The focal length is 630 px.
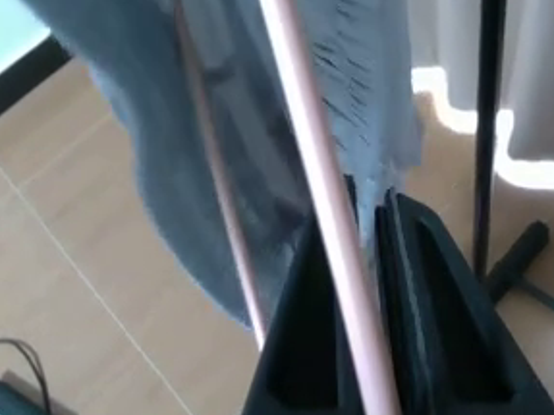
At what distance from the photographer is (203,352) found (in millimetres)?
1178

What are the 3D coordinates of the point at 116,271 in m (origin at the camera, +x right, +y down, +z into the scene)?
(-0.332, 0.134, 1.336)

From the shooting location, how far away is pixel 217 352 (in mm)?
1169

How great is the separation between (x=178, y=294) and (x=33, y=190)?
0.51 meters

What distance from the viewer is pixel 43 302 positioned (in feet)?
4.45

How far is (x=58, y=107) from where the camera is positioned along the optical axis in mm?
1647

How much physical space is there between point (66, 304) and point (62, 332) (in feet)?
0.21

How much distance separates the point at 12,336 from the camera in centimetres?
133.7

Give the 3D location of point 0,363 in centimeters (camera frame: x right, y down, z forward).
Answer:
(-56.3, 32.2, 131.3)

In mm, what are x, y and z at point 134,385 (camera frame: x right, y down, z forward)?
(-266, 335, 1189)

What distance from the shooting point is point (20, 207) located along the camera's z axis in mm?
1515

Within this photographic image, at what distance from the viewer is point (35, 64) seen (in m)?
1.70

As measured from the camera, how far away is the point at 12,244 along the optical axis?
1467mm

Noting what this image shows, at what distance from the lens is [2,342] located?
1.34 metres
